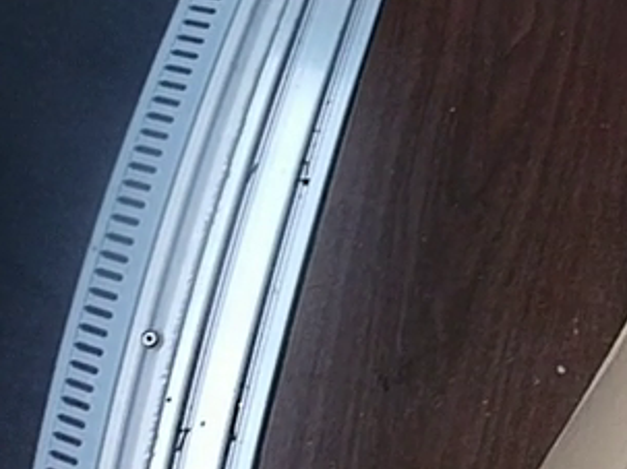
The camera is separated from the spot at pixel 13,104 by 43.2 cm.
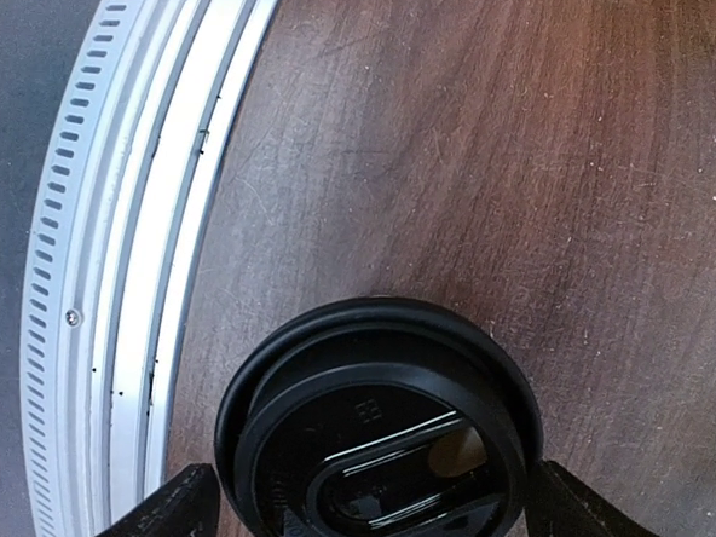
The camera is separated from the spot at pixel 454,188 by 19.7 cm.
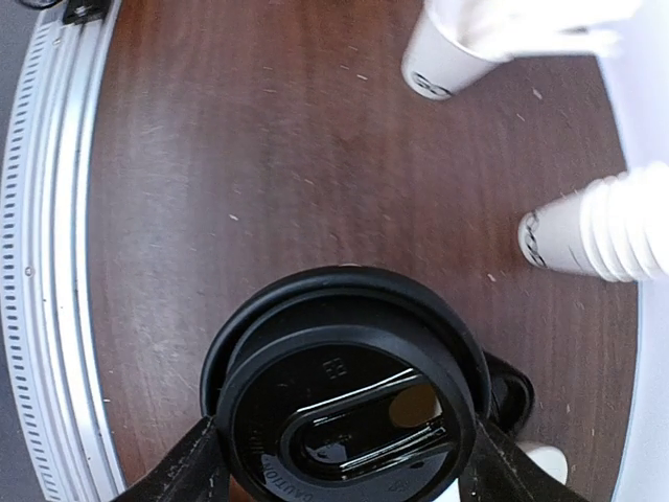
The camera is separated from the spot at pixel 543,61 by 39.1 cm.
